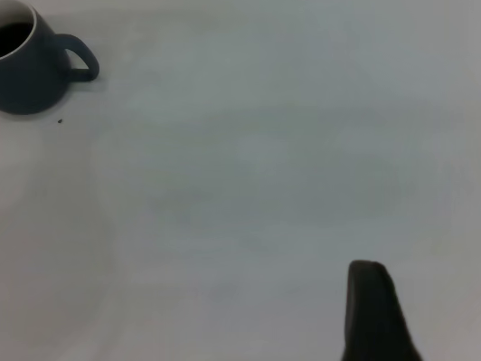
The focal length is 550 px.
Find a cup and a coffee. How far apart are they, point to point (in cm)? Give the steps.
Cup: pixel (15, 76), depth ≈ 49.1 cm
Coffee: pixel (2, 40), depth ≈ 54.0 cm
Gap in the image plane ≈ 5.4 cm
Depth gap = 54.0 - 49.1 = 4.9 cm
Total distance = sqrt(gap in the image plane^2 + depth gap^2) = sqrt(5.4^2 + 4.9^2) = 7.3 cm
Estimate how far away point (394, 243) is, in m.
0.475
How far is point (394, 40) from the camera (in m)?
0.575
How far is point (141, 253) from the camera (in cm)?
47.9
